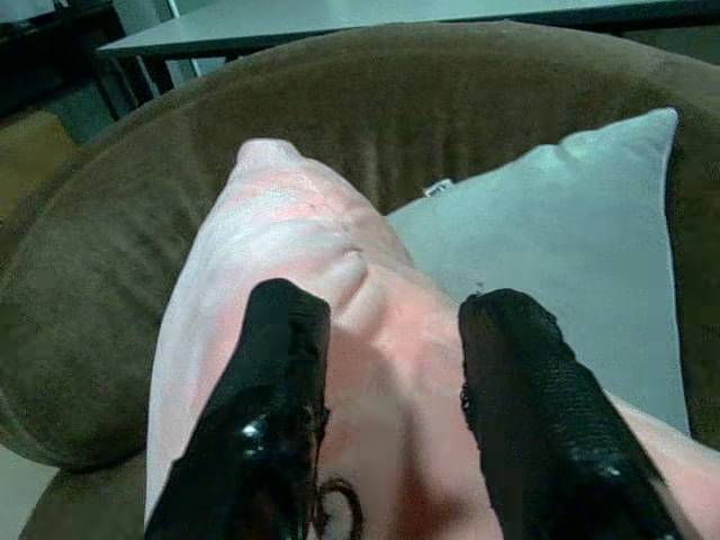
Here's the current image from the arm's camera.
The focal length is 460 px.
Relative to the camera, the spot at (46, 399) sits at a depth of 47.4 cm.
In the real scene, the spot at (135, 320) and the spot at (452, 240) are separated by 37.5 cm, point to point.
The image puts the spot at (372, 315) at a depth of 14.6 cm.
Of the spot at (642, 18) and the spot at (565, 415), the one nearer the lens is the spot at (565, 415).
